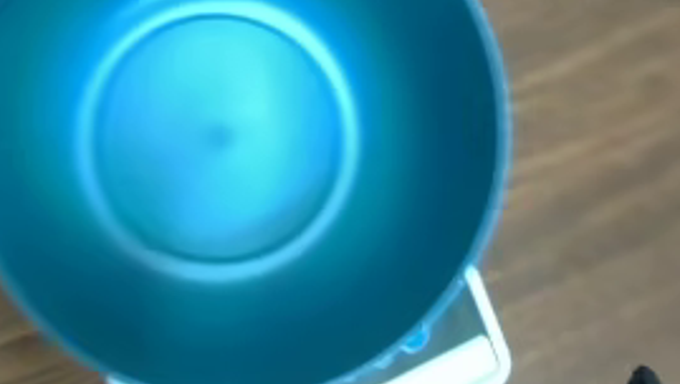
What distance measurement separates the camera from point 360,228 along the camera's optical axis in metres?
0.306

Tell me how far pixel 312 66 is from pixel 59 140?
0.098 m

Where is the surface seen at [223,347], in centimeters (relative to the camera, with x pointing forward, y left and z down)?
(27.2, 3.9, 5.1)

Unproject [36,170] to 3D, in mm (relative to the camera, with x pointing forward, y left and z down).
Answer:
(265, 102, -7)

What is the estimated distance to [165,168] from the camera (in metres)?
0.300

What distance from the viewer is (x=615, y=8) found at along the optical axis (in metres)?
0.389

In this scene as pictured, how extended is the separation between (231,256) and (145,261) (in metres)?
0.032

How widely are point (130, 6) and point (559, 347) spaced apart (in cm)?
23.5

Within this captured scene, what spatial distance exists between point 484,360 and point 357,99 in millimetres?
122

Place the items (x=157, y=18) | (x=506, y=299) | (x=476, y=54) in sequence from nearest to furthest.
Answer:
1. (x=476, y=54)
2. (x=157, y=18)
3. (x=506, y=299)

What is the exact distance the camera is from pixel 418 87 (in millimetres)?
292

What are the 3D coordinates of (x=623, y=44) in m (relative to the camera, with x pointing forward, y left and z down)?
(0.390, -0.126, -0.068)

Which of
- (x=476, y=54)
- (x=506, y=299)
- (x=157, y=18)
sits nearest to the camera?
(x=476, y=54)

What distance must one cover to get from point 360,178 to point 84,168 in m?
0.102

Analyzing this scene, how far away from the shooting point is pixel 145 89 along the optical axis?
0.297 metres

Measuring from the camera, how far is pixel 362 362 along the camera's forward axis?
0.827 feet

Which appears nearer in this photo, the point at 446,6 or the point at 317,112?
the point at 446,6

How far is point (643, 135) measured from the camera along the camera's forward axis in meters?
0.391

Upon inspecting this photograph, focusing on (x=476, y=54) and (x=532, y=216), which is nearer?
(x=476, y=54)

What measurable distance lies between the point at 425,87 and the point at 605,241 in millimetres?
142

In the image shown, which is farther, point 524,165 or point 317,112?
point 524,165

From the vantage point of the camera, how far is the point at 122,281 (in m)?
0.281

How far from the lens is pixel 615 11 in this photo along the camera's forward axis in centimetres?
38.9
